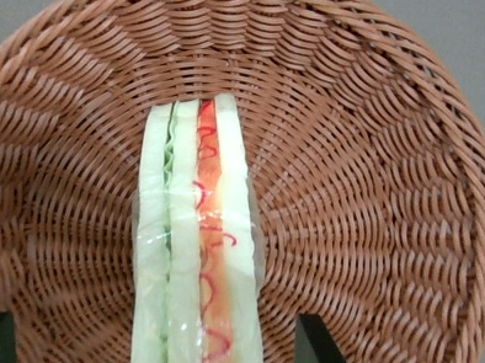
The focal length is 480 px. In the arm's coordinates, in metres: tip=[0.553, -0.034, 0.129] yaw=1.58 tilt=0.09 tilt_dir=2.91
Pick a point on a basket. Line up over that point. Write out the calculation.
Basket: pixel (376, 174)
Spot straight below the gripper: (160, 303)
Error right in the image: about 0.119 m
Error up in the image: about 0.040 m
Image right, in the arm's axes = (cos(yaw), sin(yaw)) = (cos(1.58), sin(1.58)) = (-0.009, 1.000)
Image up, in the arm's axes = (-sin(yaw), cos(yaw)) = (-1.000, -0.009)
Move = error right * image right + error up * image up = 0.119 * (-0.009, 1.000) + 0.040 * (-1.000, -0.009) = (-0.041, 0.119) m
New position = tip + move = (0.553, -0.034) + (-0.041, 0.119) = (0.512, 0.085) m
Length of the move = sqrt((-0.041)^2 + 0.119^2) = 0.126 m
Lined up before moving (within 0.02 m)? 0.126 >= 0.02, so no
